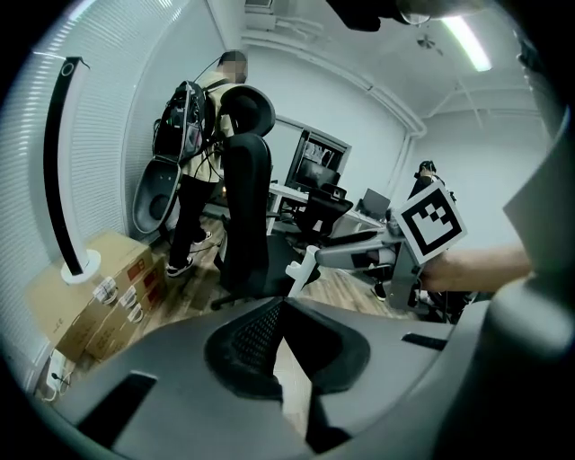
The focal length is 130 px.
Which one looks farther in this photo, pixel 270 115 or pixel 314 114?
pixel 314 114

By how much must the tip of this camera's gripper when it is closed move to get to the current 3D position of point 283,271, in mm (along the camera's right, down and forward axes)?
(-12, 182, 632)

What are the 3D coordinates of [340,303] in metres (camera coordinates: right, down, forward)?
(0.554, 0.729, 1.198)

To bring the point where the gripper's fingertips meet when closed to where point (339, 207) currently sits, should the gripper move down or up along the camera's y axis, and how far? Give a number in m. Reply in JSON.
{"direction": "up", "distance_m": 0.301}

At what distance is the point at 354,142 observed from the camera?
74.20 inches

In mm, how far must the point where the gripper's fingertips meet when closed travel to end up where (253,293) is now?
522

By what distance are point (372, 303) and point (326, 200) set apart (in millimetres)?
1316

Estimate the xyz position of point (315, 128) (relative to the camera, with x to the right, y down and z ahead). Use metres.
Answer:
(0.487, -1.564, 1.783)

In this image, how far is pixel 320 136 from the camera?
1.95 metres

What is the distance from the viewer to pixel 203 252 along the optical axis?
1.28 m

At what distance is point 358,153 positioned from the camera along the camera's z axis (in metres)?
1.96

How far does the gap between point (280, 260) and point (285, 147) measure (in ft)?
6.31

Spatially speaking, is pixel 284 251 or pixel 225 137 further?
pixel 284 251

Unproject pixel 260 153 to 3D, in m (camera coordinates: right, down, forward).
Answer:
(-0.053, -0.177, 0.285)

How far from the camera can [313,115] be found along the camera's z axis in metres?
1.69

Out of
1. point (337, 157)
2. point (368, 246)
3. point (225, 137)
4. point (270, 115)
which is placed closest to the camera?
point (368, 246)

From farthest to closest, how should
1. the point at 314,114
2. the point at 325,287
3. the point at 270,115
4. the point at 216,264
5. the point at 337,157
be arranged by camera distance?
the point at 337,157 > the point at 314,114 > the point at 325,287 > the point at 216,264 > the point at 270,115

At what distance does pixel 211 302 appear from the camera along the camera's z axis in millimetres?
829

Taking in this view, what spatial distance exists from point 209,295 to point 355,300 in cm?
142.0

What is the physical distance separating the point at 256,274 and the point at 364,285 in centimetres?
170.7

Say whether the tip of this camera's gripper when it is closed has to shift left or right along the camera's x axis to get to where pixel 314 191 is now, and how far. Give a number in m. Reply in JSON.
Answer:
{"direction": "right", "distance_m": 0.314}

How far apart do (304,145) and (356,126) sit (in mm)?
950

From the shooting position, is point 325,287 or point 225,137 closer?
point 225,137

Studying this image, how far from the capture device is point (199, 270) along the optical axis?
104.1 cm

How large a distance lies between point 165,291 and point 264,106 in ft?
3.96

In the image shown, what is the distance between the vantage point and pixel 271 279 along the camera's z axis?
2.160ft

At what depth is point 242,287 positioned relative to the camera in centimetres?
56.0
